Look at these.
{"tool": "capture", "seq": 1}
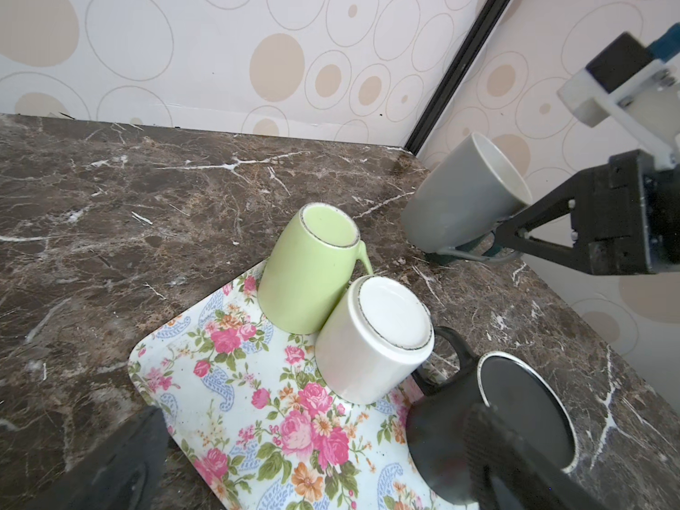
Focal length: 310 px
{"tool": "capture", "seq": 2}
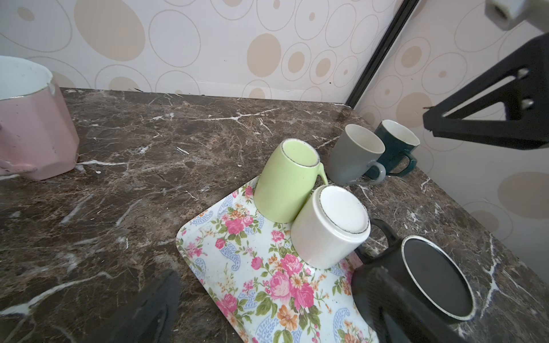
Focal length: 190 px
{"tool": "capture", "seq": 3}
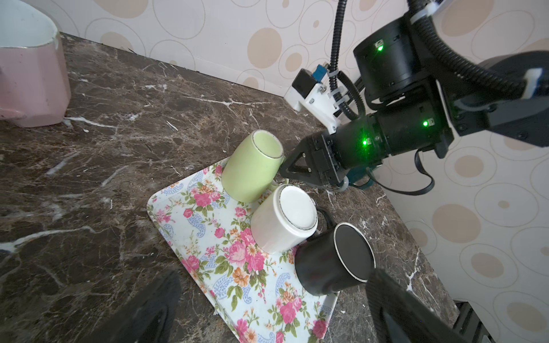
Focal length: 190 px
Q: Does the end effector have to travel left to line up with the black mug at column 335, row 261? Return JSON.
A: {"value": false}
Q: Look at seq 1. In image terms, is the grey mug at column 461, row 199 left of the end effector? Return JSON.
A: {"value": false}
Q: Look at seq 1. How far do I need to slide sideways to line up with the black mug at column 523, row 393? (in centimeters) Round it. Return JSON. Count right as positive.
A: {"right_cm": 16}
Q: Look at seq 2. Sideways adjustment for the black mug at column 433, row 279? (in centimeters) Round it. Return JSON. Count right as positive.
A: {"right_cm": 17}
